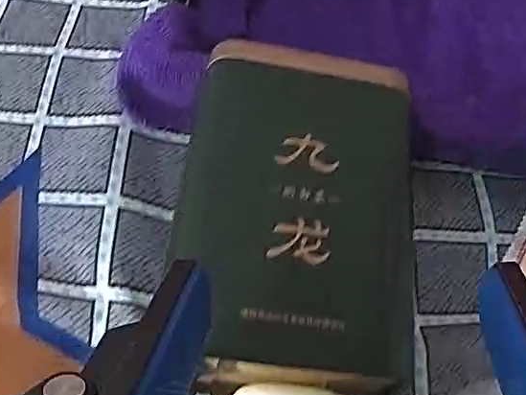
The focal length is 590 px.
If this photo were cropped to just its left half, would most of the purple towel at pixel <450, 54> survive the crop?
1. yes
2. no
2. no
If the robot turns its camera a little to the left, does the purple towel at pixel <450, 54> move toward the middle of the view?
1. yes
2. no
2. no
